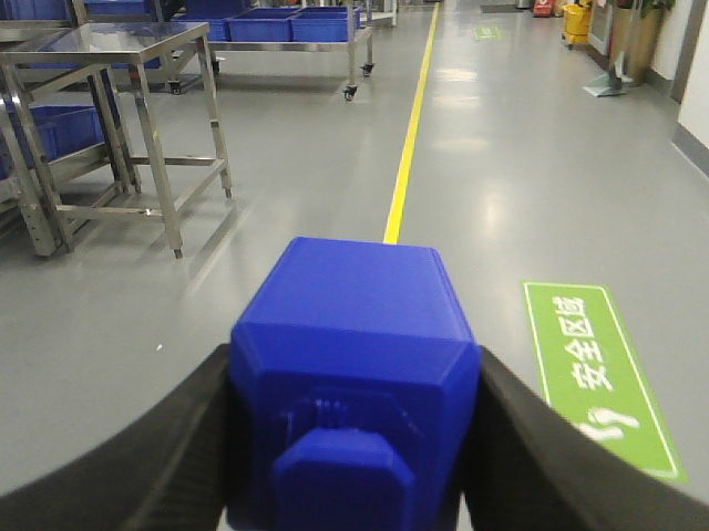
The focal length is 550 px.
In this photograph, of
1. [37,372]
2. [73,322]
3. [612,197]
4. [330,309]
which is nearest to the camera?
[330,309]

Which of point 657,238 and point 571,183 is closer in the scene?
point 657,238

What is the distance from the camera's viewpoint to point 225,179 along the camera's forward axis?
2568mm

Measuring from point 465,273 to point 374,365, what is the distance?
6.358ft

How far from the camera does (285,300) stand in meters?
0.11

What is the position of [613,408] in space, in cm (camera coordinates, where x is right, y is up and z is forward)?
(66.1, -41.6, 142.5)

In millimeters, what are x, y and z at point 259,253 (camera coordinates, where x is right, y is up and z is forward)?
(-374, -26, 2145)

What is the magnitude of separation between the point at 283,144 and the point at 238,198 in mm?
756

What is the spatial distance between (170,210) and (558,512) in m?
2.10

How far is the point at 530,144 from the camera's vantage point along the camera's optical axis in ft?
10.20

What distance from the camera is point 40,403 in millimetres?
1495

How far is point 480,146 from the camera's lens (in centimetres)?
311.4

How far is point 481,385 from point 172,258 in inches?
85.28

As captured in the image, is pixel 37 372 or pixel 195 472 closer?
pixel 195 472

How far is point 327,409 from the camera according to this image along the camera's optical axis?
8.8 centimetres

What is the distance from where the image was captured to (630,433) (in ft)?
4.45

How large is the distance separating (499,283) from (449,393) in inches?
75.22

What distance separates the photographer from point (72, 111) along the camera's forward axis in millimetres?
2571

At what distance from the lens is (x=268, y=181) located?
2.76m

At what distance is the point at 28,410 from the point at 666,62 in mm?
4136

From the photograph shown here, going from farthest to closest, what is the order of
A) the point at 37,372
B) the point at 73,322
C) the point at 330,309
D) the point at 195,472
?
the point at 73,322, the point at 37,372, the point at 330,309, the point at 195,472

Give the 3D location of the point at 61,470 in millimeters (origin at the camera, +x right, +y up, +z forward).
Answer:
(-39, -30, 73)
